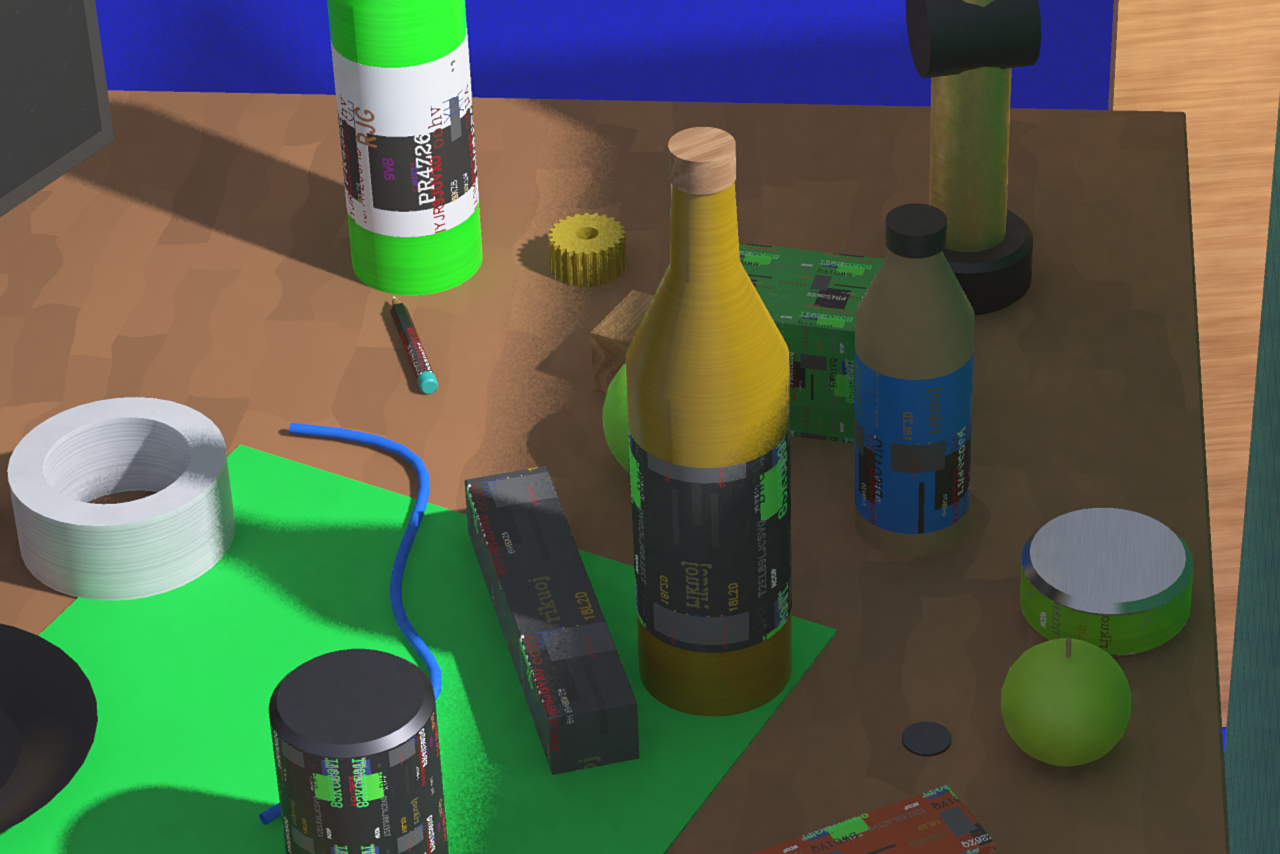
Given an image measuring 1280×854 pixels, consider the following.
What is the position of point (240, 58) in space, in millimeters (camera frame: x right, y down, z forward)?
(-409, -377, 3616)

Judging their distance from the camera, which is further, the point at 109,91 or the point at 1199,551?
the point at 109,91

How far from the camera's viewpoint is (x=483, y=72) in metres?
3.577

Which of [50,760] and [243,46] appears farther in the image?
[243,46]

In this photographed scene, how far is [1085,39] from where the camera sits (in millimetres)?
3591

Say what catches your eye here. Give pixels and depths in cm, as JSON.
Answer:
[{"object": "box", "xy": [551, 621], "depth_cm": 172.1}]

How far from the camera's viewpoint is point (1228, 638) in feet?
8.742

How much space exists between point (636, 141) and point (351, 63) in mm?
263

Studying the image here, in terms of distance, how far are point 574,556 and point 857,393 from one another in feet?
0.542

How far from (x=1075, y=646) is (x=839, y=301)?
289 millimetres

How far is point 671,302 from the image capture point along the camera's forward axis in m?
1.603

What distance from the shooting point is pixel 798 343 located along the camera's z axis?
1.867 m

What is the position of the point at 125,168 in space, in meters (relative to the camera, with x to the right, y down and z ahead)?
(-0.314, -0.158, 2.153)

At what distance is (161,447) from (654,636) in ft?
1.035

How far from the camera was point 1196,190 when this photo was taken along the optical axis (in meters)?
2.427

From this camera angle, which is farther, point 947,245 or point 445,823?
point 947,245

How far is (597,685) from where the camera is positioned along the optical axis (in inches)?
66.15

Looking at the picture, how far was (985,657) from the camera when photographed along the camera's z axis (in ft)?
5.731
